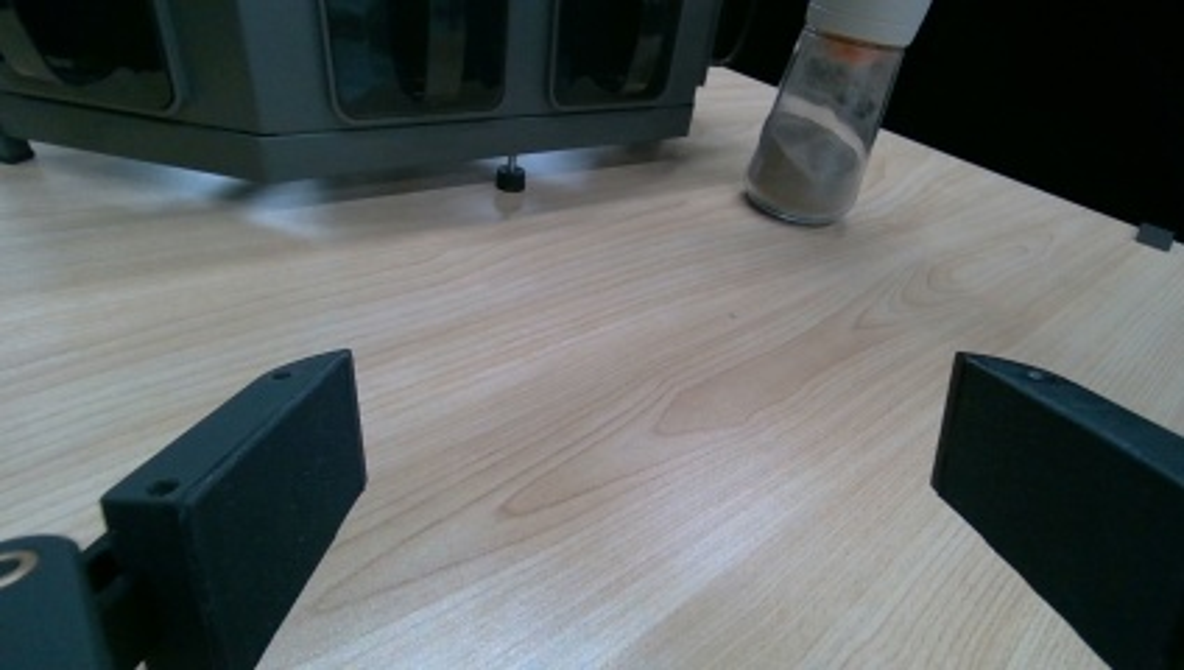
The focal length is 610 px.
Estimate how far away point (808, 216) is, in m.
0.34
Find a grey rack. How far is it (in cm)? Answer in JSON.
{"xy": [347, 85], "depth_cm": 24.6}
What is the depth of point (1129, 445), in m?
0.06
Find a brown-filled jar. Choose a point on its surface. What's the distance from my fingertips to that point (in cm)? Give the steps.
Where the fingertips would meet: pixel (646, 370), depth ≈ 11.2 cm
Brown-filled jar: pixel (822, 132), depth ≈ 31.6 cm
Ahead = object depth - fingertip depth = 31.6 - 11.2 = 20.4 cm
Right of the fingertips ≈ 11.2 cm
Down from the fingertips ≈ -11.3 cm
Distance = sqrt(ahead^2 + right^2 + down^2) = sqrt(20.4^2 + 11.2^2 + (-11.3)^2) = 25.9 cm
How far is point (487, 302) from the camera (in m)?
0.24
